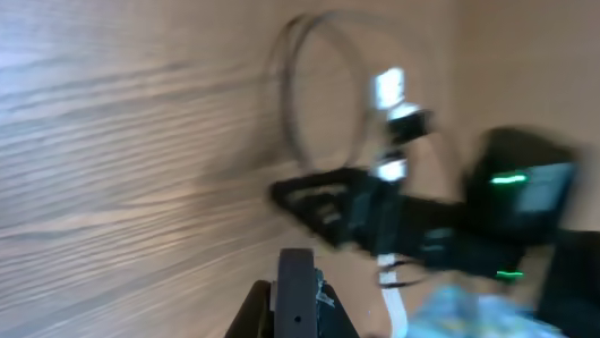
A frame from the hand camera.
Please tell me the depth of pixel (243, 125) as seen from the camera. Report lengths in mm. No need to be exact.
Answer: approx. 409 mm
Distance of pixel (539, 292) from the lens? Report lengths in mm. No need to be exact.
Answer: approx. 258 mm
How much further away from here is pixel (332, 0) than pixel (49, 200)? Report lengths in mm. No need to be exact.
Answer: approx. 242 mm
